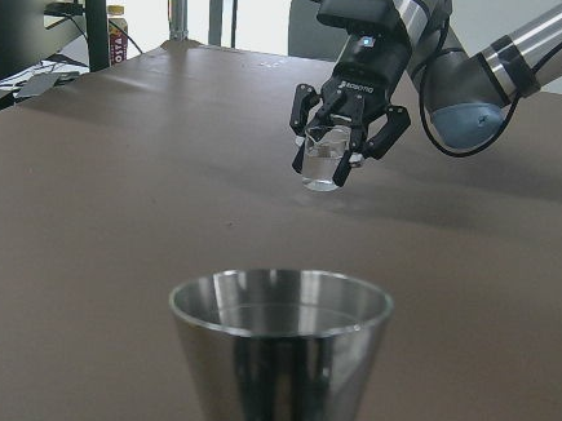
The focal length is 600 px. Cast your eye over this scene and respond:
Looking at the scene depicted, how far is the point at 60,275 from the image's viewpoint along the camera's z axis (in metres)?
0.515

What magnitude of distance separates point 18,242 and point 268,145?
388 millimetres

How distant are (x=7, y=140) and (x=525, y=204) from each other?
66.3 centimetres

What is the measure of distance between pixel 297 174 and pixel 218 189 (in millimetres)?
110

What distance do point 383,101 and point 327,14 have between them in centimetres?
11.4

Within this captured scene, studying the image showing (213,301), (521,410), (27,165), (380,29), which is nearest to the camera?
(213,301)

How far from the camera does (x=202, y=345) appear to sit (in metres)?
0.177

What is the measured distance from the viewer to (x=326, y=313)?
214 mm

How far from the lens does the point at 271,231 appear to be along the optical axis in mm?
623

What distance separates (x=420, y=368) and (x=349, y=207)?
26.3 cm

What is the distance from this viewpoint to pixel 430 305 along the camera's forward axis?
53.2 cm

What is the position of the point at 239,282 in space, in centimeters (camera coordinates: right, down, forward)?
(-1.5, 2.6, 21.5)

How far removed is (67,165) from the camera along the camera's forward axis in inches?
28.39

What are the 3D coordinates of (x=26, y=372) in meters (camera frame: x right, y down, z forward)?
(-0.178, 0.114, 0.409)

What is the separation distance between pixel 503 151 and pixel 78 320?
0.671m

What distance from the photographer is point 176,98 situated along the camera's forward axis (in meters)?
1.006

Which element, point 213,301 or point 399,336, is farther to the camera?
point 399,336

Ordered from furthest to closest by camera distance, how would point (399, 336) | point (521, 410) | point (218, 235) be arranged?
point (218, 235)
point (399, 336)
point (521, 410)

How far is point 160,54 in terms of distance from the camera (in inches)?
50.11

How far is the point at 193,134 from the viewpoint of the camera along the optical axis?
85.4cm

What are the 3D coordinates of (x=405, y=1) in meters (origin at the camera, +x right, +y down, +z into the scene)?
(0.142, -0.240, 0.700)

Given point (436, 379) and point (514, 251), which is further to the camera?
point (514, 251)

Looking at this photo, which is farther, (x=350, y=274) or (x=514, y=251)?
(x=514, y=251)
